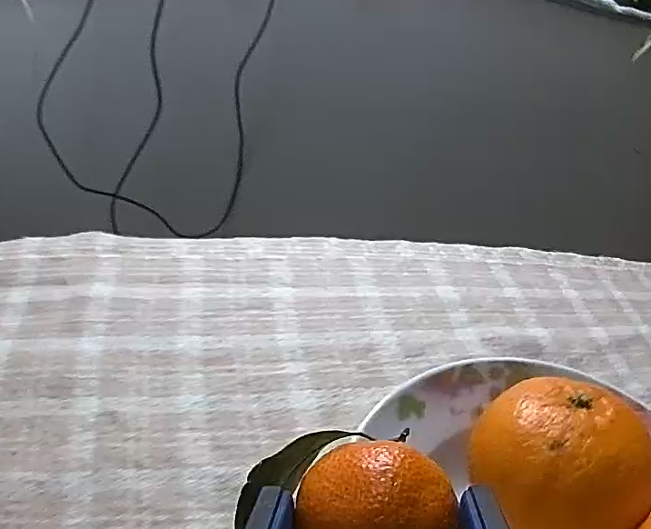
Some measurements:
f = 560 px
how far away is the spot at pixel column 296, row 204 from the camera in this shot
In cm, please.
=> 66.2 centimeters
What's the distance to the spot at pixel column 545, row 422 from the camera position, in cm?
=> 17.2 centimeters
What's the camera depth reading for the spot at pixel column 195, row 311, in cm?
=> 28.3 centimeters
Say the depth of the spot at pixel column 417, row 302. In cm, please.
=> 31.9 centimeters
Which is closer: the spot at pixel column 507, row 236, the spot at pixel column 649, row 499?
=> the spot at pixel column 649, row 499
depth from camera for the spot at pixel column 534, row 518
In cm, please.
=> 15.8 centimeters
